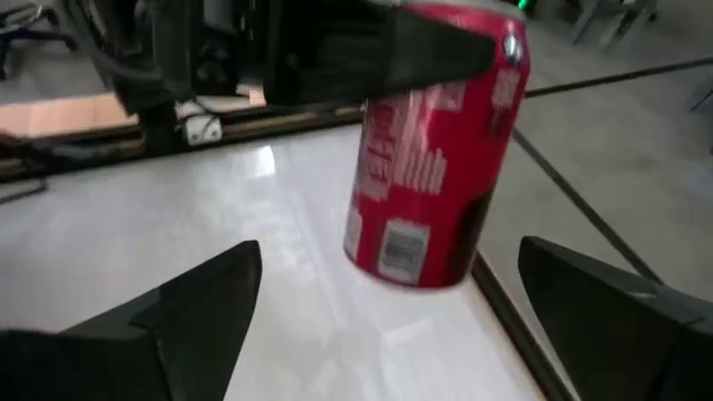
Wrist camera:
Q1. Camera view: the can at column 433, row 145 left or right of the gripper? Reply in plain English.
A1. Relative to the gripper, the can at column 433, row 145 is on the right.

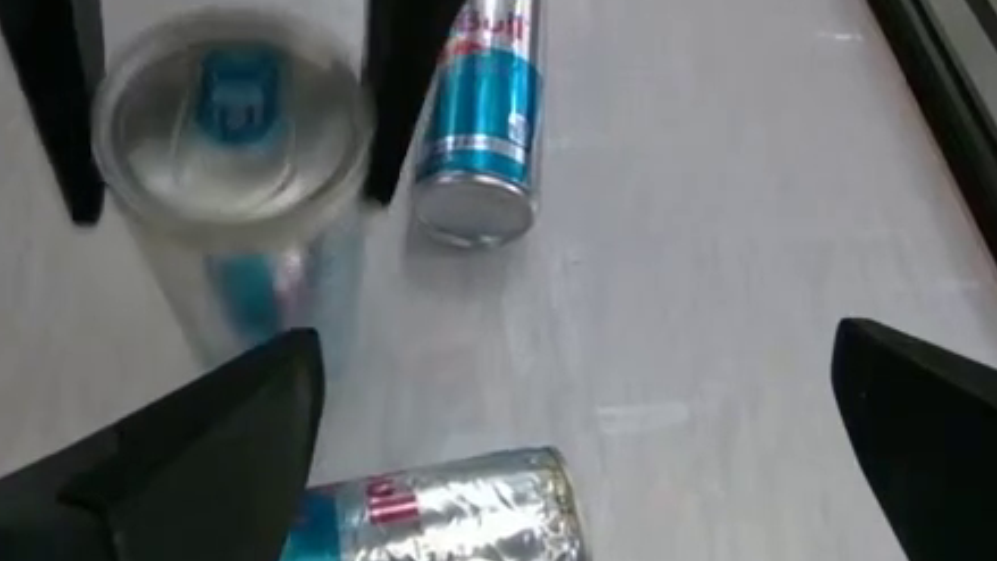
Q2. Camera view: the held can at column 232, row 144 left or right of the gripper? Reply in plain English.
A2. Relative to the gripper, the held can at column 232, row 144 is on the left.

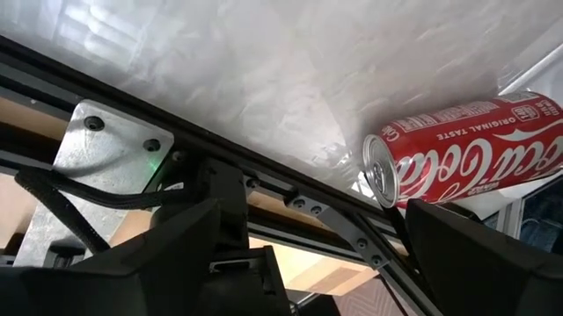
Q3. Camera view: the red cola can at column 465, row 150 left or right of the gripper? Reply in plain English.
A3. Relative to the gripper, the red cola can at column 465, row 150 is on the right.

